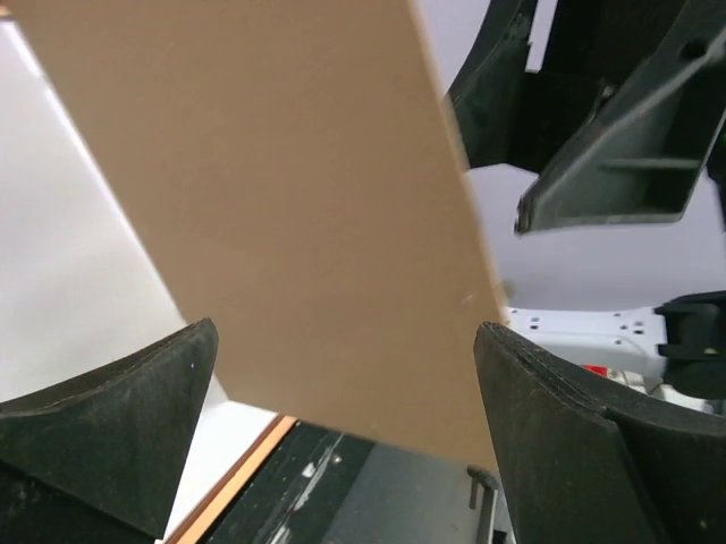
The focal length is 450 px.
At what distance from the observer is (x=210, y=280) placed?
333 mm

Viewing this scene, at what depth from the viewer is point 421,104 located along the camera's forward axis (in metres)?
0.161

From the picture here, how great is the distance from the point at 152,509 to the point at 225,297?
23.7 centimetres

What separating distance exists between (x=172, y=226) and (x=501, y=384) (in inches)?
11.05

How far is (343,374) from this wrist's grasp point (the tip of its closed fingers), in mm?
143

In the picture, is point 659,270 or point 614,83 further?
point 659,270

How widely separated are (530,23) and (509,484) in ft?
0.671

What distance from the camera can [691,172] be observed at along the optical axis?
176mm

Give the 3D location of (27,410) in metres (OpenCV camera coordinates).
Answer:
(-0.059, 0.023, 0.077)

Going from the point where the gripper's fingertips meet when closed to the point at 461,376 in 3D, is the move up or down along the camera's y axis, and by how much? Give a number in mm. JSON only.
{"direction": "down", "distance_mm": 30}

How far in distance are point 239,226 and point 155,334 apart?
171 mm

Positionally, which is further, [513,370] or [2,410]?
[513,370]

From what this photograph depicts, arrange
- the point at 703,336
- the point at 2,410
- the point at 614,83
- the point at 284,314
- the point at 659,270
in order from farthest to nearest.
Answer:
the point at 659,270 → the point at 703,336 → the point at 284,314 → the point at 614,83 → the point at 2,410

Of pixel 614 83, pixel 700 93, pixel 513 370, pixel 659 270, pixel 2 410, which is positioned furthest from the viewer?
pixel 659 270

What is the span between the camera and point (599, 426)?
7.2 centimetres

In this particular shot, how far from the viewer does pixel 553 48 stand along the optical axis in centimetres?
22.4

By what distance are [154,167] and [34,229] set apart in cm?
10.7

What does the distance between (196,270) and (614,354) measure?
41.4cm

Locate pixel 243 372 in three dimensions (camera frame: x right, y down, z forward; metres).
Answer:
(-0.105, 0.081, 0.380)

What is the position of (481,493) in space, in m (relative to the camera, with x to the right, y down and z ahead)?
(0.202, 0.379, 0.773)

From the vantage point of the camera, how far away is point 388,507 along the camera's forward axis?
23.34 inches

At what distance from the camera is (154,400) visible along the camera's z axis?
0.105 m

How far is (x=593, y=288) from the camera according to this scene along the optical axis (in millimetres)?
787

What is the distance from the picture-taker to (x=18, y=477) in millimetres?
64

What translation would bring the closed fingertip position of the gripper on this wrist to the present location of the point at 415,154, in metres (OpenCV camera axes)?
(0.026, -0.067, 0.024)

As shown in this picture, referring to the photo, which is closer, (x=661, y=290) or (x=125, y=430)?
(x=125, y=430)

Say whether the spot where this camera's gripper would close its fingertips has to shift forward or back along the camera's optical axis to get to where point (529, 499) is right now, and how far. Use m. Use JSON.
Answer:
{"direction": "back", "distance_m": 0.047}
